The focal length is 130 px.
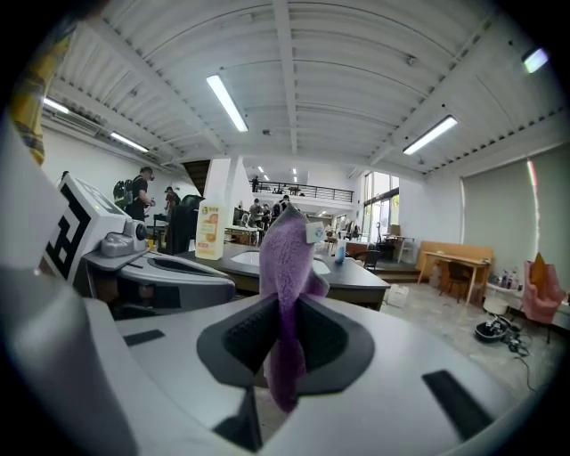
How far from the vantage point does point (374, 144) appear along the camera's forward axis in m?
2.366

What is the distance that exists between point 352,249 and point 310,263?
9.402 feet

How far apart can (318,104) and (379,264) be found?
363.5 centimetres

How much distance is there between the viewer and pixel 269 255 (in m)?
0.113

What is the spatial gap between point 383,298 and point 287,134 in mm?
3198

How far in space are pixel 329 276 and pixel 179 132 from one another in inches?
164.89

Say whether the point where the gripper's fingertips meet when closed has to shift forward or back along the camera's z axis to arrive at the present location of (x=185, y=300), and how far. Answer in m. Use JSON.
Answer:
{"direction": "back", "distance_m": 0.025}

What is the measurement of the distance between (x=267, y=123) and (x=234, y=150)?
1340mm

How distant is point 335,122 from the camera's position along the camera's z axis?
2.017 meters

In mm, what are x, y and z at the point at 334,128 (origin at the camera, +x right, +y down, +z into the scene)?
(882, -1921, 2188)

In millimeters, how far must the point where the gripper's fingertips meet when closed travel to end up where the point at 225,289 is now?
51

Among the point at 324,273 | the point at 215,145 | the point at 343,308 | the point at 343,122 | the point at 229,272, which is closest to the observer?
the point at 343,308

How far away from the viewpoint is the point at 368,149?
2.577 m

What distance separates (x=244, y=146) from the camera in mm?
3121

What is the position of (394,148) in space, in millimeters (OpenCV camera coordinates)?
(2309, -1750, 2250)

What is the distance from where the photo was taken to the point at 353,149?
2731 mm

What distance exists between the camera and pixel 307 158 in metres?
3.058

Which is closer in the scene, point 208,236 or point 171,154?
point 208,236

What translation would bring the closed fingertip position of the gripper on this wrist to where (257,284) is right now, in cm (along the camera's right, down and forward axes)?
(-9.3, 13.1, 30.6)

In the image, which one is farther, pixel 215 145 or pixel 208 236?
pixel 215 145

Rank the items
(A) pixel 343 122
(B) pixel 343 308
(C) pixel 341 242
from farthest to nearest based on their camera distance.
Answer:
(A) pixel 343 122 > (C) pixel 341 242 > (B) pixel 343 308

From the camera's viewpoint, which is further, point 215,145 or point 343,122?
point 215,145

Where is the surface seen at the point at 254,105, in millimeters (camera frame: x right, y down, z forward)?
(-592, -2100, 1800)

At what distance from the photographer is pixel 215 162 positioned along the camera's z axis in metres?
3.476

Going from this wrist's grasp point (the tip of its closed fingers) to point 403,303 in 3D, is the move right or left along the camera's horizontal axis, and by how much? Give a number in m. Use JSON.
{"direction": "right", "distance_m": 1.617}

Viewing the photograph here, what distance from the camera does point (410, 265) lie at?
9.321 ft

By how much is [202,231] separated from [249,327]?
1.603 feet
